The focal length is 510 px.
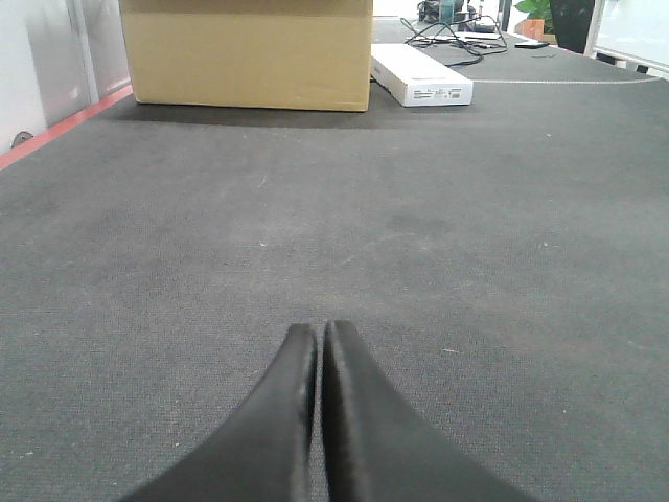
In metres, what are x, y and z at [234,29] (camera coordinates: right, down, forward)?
(-0.162, -0.360, 0.940)

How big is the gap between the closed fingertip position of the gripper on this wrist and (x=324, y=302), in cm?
30.0

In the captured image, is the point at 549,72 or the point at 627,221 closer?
the point at 627,221

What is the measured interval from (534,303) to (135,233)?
38.3 cm

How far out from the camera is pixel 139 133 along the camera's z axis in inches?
33.30

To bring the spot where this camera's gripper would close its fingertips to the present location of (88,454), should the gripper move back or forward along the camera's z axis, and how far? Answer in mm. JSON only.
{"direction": "forward", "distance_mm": 167}

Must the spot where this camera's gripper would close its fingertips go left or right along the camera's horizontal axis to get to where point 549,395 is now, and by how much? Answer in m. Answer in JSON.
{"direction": "right", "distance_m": 0.143}

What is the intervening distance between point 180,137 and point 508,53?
1318 millimetres

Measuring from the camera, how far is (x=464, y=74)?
1377mm

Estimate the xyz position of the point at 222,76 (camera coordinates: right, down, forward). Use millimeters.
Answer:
(-194, -287, 982)

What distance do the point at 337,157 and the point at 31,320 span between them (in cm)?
46.7

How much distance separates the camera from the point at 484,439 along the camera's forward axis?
0.300m

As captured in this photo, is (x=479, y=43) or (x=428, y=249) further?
(x=479, y=43)

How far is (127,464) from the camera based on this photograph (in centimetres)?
28.2

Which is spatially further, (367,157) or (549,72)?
(549,72)

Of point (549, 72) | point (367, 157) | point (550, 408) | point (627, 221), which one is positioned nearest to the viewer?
point (550, 408)

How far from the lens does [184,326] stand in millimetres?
390

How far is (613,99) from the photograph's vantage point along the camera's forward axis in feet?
3.646

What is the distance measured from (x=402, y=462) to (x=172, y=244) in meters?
0.468

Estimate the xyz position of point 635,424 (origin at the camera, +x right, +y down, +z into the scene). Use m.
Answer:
(0.186, 0.118, 0.311)

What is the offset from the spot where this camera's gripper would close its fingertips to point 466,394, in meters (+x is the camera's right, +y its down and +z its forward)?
(0.091, 0.077, 0.210)

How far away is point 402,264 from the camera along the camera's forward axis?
0.477m

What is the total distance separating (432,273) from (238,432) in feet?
1.325

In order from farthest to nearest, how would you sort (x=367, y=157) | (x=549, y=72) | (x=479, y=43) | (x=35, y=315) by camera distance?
1. (x=479, y=43)
2. (x=549, y=72)
3. (x=367, y=157)
4. (x=35, y=315)

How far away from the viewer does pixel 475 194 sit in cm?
63.2

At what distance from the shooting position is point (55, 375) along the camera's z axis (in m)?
0.341

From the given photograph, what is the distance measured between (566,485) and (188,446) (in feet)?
0.674
